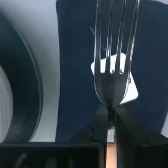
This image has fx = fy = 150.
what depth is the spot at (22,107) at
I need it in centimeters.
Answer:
17.6 cm.
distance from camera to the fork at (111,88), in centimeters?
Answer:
10.2 cm.
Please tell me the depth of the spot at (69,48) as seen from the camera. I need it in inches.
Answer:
6.3 in.
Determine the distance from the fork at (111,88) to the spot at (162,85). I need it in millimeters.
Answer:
75 mm.
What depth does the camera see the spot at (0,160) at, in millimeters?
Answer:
39 mm.
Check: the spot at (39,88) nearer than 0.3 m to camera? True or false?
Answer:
True.
